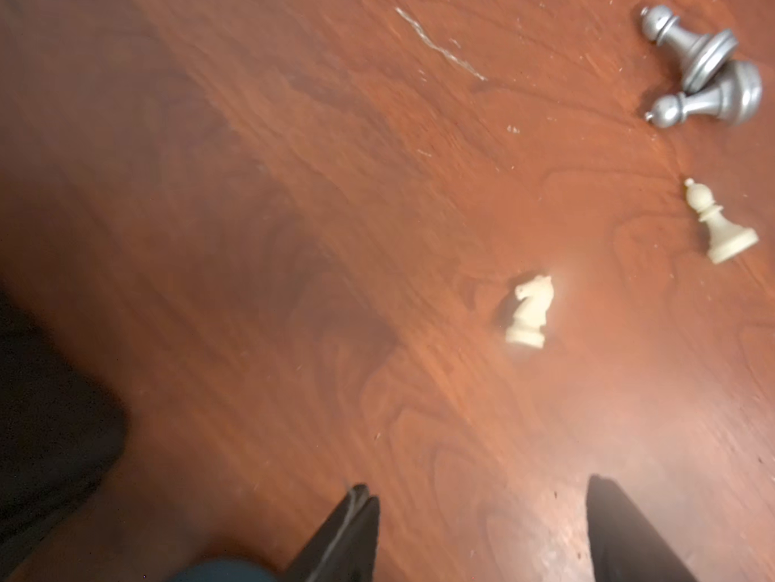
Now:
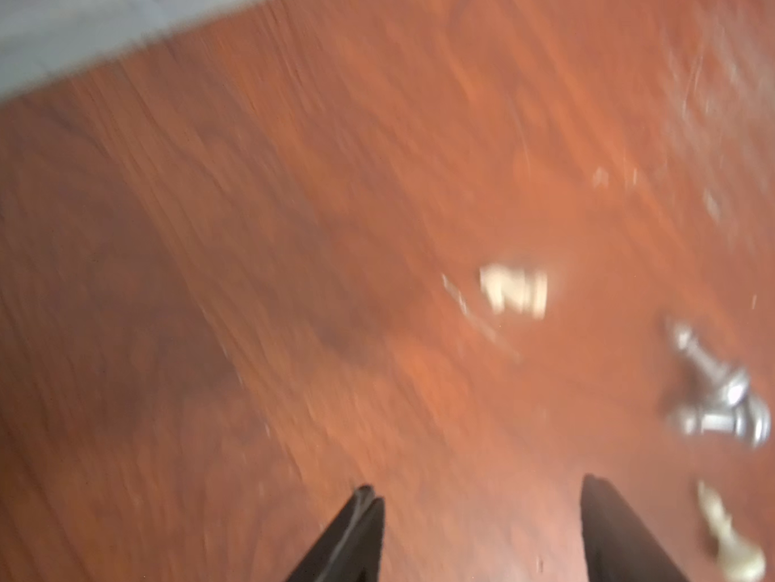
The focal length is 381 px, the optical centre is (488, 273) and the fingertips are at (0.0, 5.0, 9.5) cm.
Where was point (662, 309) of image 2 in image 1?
[640, 4]
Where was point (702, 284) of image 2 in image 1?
out of view
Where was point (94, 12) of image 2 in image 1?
out of view
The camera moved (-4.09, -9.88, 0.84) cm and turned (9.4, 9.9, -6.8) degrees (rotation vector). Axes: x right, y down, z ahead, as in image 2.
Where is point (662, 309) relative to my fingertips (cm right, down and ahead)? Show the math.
In image 1: (640, 4)
Lens distortion: small, but non-square pixels can throw off triangulation
Estimated depth ~ 20.4 cm
Right of the camera ~ 9.4 cm
Down from the camera ~ 1.8 cm
From the fingertips = (right, down, depth) - fingertips = (9.4, 1.8, 20.4) - (0.0, 5.0, 9.5) = (9.4, -3.2, 10.9) cm
Between the fingers? no
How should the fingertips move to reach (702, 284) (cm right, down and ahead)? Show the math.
In image 1: out of view, so can't triangulate
Estimated depth ~ 20.9 cm
Right of the camera = (x - centre x) * depth / focal length = (702 - 488) * 20.9 / 381 = 11.7 cm
Down from the camera = (y - centre y) * depth / focal length = (284 - 273) * 20.9 / 381 = 0.6 cm
From the fingertips = (right, down, depth) - fingertips = (11.7, 0.6, 20.9) - (0.0, 5.0, 9.5) = (11.7, -4.4, 11.4) cm
Between the fingers? no
